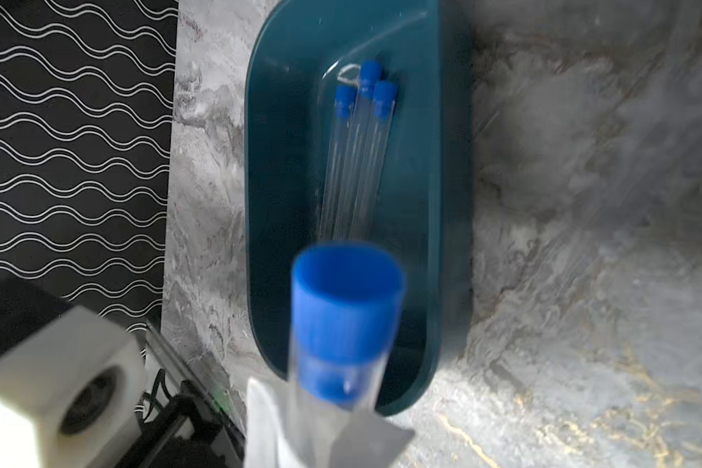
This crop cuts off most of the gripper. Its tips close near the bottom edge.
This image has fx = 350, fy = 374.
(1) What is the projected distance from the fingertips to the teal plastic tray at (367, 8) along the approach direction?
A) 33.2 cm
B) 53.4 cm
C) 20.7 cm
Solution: C)
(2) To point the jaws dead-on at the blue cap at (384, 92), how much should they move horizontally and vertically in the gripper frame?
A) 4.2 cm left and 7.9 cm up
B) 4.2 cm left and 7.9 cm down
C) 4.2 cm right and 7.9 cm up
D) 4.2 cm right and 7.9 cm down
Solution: C)
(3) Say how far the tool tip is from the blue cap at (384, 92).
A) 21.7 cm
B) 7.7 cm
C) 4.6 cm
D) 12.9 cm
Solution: A)
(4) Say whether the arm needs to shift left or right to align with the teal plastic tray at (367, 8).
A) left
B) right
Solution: B)
